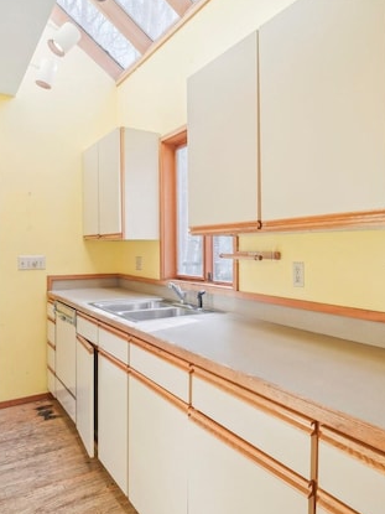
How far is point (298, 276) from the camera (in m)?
1.687
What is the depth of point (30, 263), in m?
3.023
